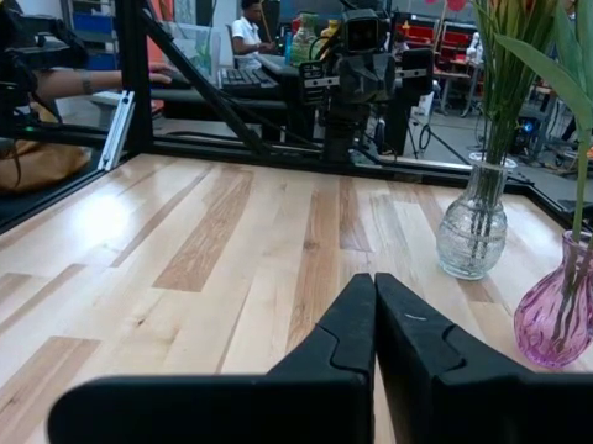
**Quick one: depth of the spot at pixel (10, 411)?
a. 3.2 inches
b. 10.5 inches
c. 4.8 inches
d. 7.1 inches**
b

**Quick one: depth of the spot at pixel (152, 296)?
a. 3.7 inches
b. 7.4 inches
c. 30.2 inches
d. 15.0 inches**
d

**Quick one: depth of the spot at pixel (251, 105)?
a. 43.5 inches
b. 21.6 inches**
a

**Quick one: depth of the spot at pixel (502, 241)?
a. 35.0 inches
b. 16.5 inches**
b

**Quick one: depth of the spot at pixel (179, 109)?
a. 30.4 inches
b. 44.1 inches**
b

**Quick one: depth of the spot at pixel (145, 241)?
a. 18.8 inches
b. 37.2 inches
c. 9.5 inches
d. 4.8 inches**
a

